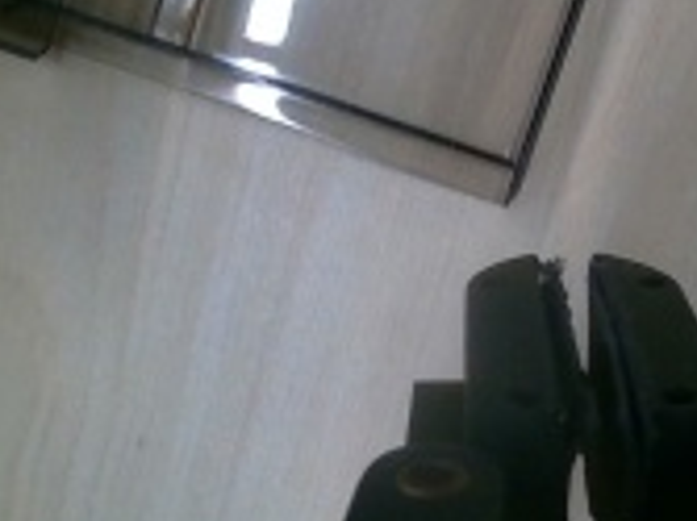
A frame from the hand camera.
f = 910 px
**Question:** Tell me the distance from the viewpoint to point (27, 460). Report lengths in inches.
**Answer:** 7.5

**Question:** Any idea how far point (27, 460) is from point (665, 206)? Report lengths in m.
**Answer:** 0.135

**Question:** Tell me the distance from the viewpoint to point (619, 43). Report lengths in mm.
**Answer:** 164

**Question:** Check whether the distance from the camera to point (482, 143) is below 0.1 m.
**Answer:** no

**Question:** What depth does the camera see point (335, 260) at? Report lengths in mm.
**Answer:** 175

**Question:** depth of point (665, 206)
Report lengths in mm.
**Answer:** 164

